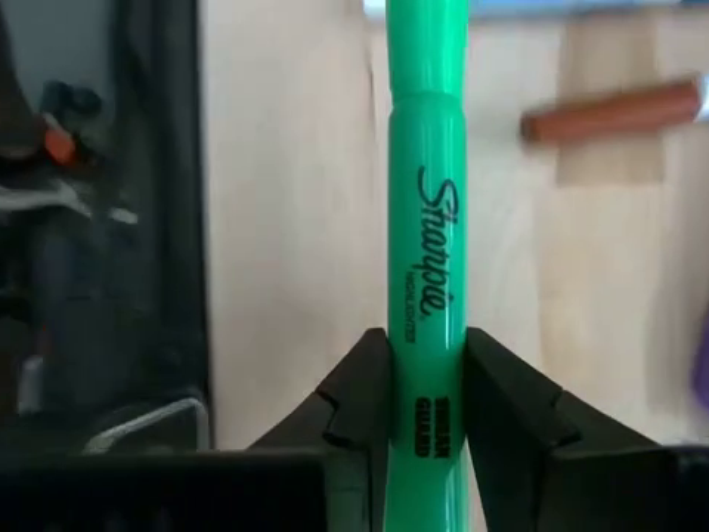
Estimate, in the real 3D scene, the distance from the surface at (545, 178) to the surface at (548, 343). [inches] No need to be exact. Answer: 2 inches
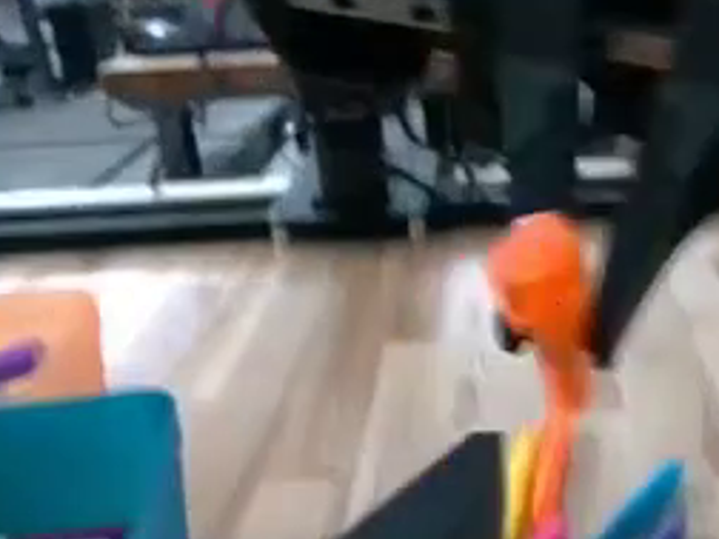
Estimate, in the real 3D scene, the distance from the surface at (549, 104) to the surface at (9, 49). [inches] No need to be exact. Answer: 249 inches
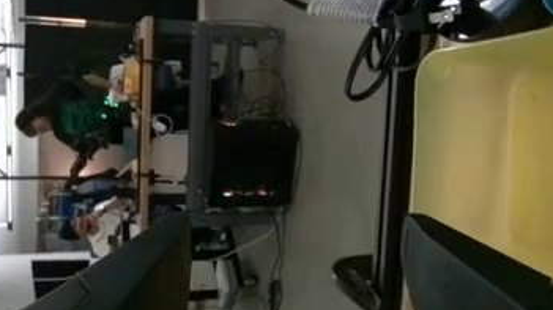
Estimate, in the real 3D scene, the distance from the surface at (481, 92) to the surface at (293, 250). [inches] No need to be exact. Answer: 92 inches
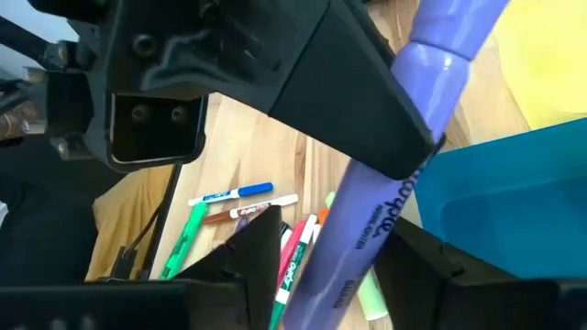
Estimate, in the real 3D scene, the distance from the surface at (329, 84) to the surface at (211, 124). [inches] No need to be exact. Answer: 18 inches
